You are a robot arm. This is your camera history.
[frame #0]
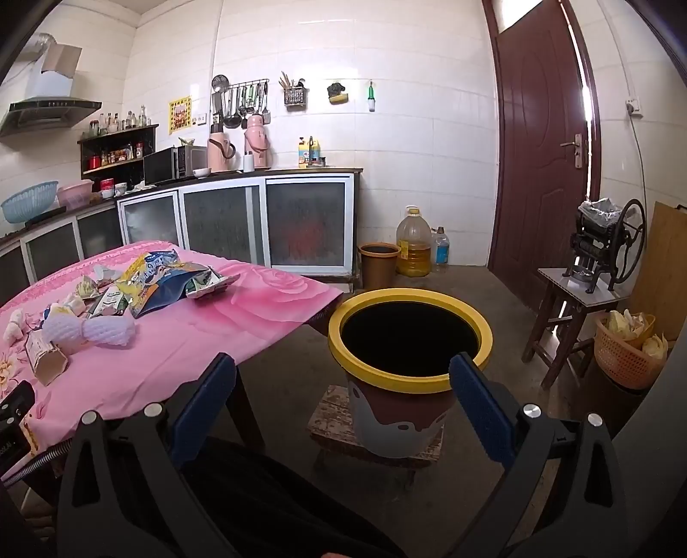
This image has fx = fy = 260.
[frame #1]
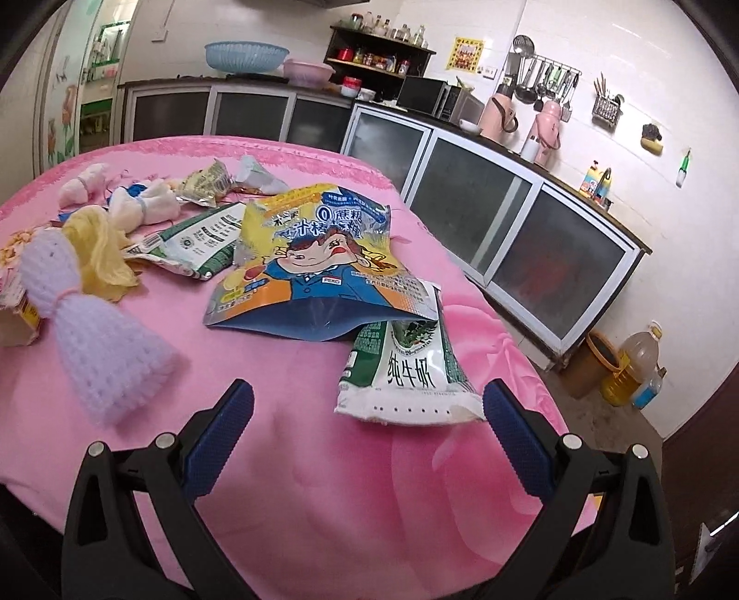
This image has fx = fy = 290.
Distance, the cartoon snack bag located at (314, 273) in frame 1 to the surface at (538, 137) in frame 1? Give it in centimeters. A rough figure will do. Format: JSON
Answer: {"estimate_cm": 156}
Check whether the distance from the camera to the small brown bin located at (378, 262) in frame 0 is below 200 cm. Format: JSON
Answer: {"estimate": true}
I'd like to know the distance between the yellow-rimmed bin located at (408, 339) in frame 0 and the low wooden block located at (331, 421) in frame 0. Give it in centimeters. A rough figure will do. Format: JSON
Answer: {"estimate_cm": 25}
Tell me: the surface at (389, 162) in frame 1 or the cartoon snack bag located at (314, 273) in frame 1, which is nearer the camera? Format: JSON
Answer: {"estimate": "cartoon snack bag located at (314, 273) in frame 1"}
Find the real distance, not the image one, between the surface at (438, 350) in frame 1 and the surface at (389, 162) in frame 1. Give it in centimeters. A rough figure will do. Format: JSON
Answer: {"estimate_cm": 157}
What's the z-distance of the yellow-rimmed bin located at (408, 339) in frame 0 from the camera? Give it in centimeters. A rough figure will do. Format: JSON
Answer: {"estimate_cm": 54}
